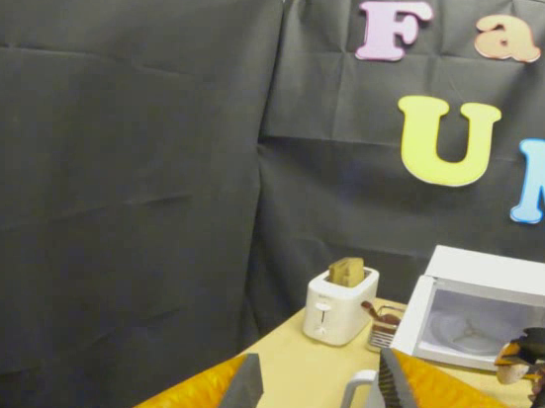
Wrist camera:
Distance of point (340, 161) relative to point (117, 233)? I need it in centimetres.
77.9 cm

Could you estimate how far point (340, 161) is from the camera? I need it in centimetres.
109.6 cm

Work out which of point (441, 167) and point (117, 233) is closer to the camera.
point (117, 233)

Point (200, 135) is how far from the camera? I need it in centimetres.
95.7 cm

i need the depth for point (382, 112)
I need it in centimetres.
103.1 cm

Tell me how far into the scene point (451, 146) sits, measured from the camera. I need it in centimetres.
93.8 cm

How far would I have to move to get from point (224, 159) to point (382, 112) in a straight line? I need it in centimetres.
58.4 cm

